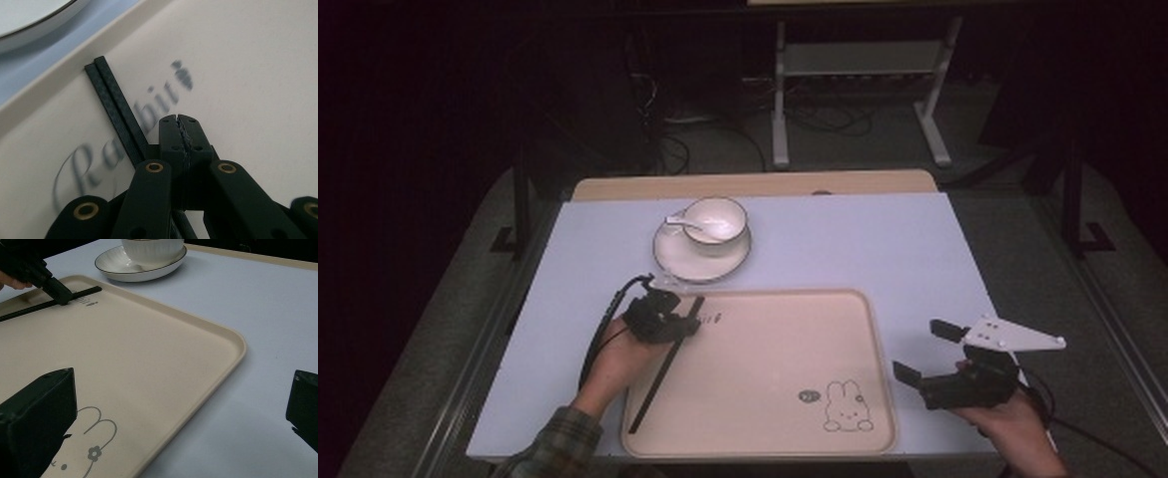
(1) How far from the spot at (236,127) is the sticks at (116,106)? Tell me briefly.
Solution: About 6.7 centimeters, straight-line.
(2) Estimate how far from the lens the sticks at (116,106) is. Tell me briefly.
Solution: 11.6 centimeters or so.
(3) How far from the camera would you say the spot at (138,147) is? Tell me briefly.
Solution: 10.9 centimeters.
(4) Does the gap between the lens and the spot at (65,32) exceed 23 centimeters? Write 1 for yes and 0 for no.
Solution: 0
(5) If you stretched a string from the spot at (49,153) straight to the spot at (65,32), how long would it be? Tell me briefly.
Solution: Approximately 7.4 centimeters.
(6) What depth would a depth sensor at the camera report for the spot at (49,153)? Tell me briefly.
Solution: Looks like 10.5 centimeters.
